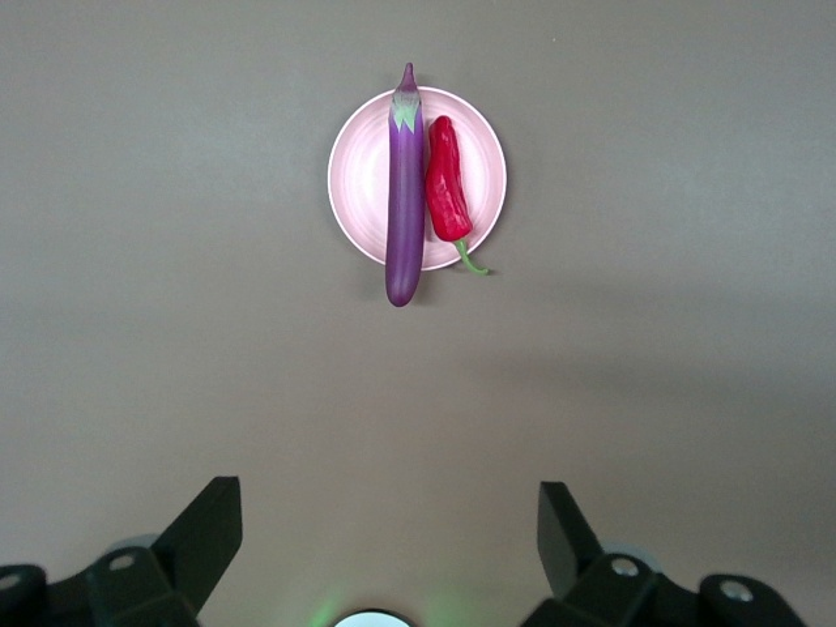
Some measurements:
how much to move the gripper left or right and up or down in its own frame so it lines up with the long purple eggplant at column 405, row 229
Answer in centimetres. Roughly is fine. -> Move 1 cm left and 12 cm up.
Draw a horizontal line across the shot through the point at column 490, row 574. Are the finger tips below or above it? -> In the shot, the finger tips are above the point at column 490, row 574.
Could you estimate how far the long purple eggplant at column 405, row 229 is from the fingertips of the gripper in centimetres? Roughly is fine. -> I estimate 40 cm.
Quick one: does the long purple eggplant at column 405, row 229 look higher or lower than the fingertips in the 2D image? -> The long purple eggplant at column 405, row 229 is higher in the 2D image.
